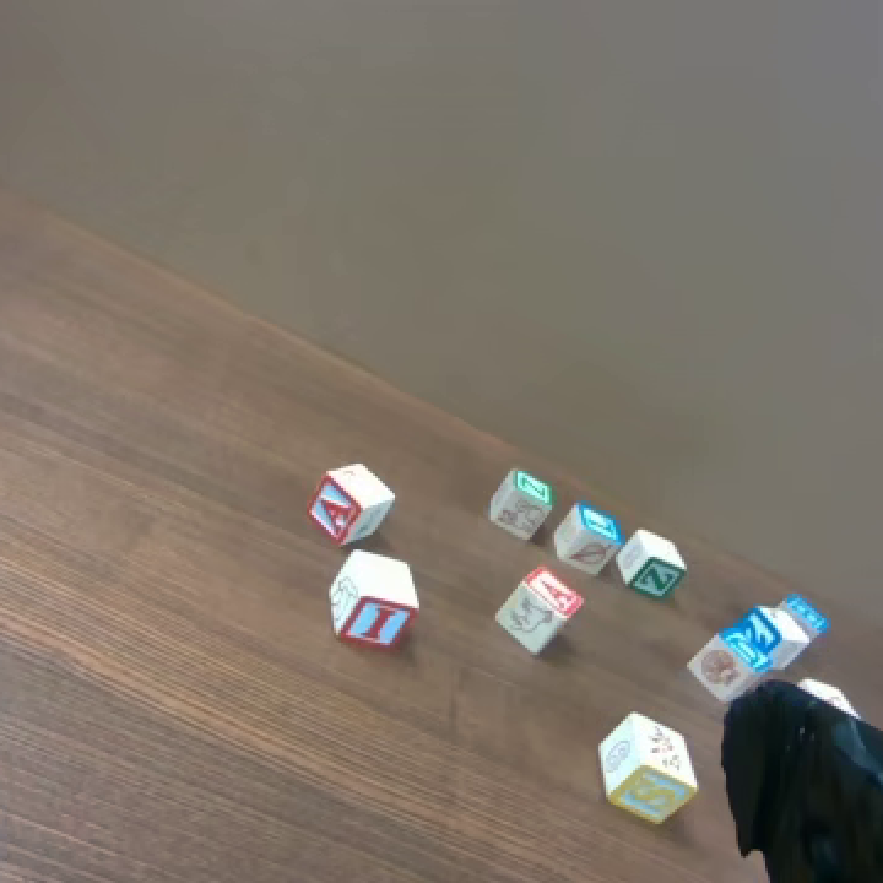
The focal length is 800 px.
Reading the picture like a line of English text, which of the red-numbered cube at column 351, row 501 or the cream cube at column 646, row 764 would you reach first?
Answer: The red-numbered cube.
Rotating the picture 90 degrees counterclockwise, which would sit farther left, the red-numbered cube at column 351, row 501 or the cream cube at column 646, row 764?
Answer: The red-numbered cube.
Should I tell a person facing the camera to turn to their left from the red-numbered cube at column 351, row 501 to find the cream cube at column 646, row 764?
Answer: Yes.
